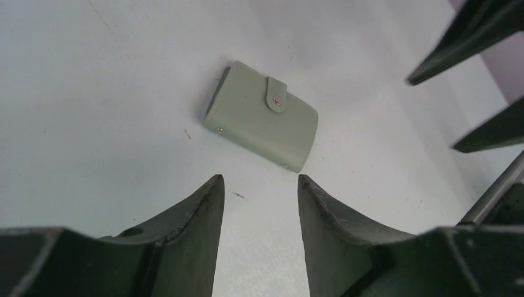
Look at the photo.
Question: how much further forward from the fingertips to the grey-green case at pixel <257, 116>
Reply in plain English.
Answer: Roughly 4.0 inches.

